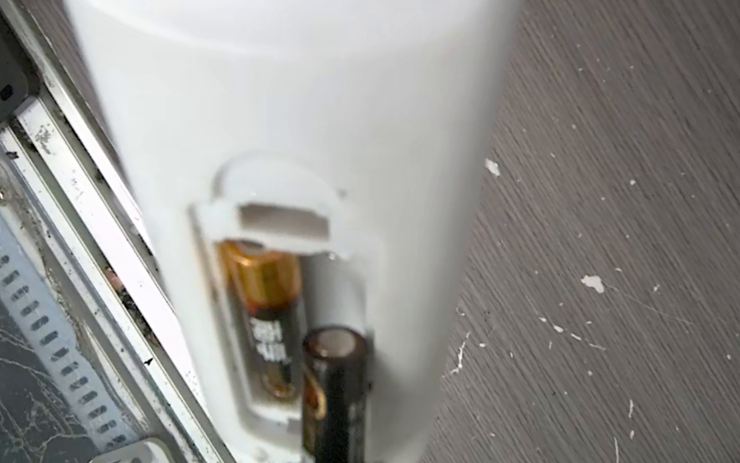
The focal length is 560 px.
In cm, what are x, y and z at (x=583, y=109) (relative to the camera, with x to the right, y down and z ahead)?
(9.8, -5.4, 26.4)

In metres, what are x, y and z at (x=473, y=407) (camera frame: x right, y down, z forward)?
(0.054, 0.088, 0.321)

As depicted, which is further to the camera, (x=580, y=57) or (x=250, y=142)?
(x=580, y=57)

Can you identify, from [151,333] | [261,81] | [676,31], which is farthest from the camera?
[151,333]

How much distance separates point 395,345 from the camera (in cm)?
8.4

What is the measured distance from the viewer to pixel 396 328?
81 mm

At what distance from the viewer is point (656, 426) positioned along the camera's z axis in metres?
0.304

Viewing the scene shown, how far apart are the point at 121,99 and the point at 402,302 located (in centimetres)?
4.3

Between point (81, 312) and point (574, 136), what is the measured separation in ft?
1.002

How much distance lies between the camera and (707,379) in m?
0.292

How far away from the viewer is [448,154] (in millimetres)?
60

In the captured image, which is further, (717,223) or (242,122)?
(717,223)

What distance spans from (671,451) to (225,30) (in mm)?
327

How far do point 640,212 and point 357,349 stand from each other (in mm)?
231

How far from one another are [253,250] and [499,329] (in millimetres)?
248

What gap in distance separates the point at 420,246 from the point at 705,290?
259 millimetres

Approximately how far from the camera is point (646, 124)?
26.1cm

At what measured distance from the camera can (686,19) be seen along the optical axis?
0.245m

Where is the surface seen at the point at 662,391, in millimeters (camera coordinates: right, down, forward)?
(143, 72, 298)

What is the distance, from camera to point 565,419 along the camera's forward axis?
31.3cm

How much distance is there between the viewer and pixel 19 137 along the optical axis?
1.071ft

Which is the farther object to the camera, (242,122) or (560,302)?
(560,302)

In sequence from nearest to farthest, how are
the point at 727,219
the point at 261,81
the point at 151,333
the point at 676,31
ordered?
1. the point at 261,81
2. the point at 676,31
3. the point at 727,219
4. the point at 151,333
